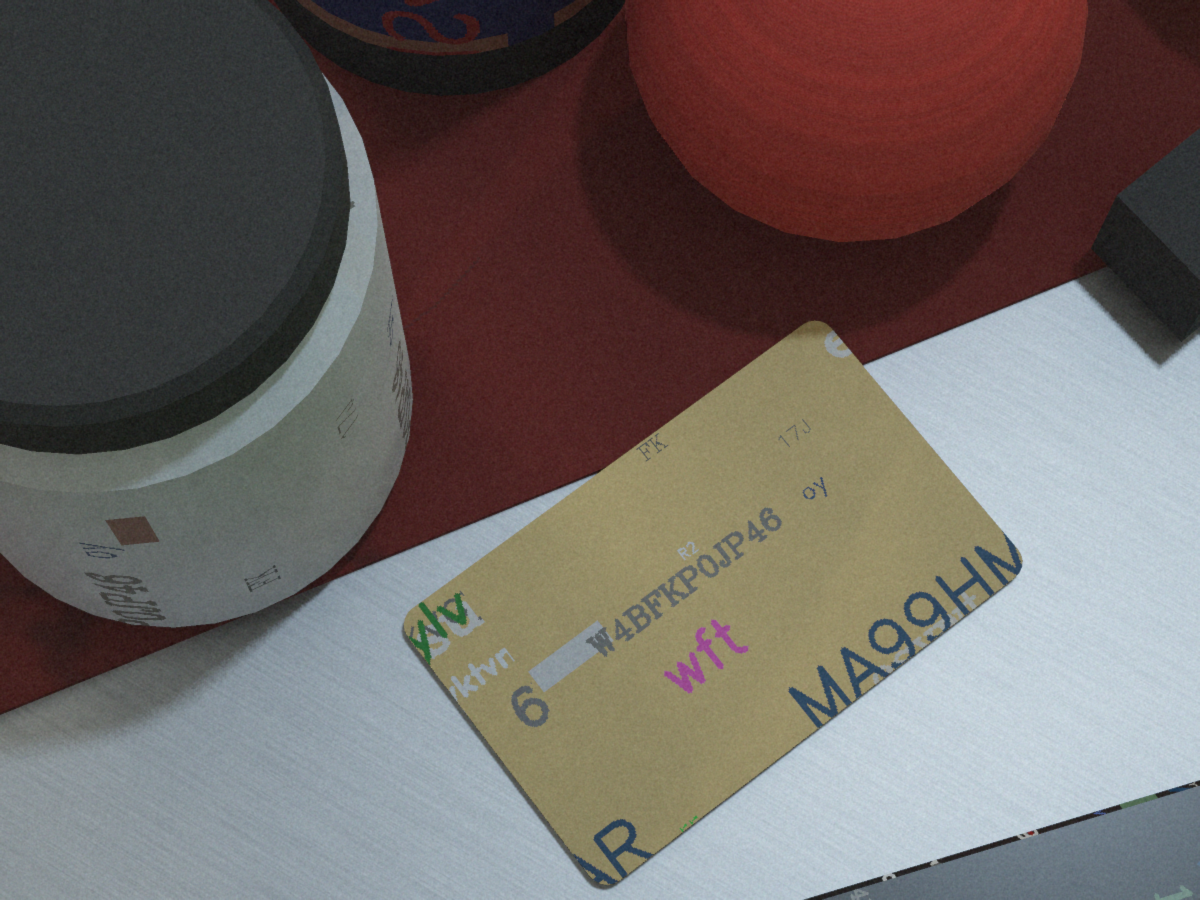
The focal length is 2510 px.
Where along the depth axis is the card at (711, 600), counting from the camera? Answer: 15.7 inches
How far into the scene is the point at (320, 779), counting from the camera? Answer: 15.4 inches
How far is the point at (4, 193) from where the picture was taken? Answer: 12.4 inches
which of the point at (121, 289) and the point at (1040, 623) does the camera see from farther away Answer: the point at (1040, 623)
30 inches — is the point at (877, 454) closer than that to the camera? Answer: yes
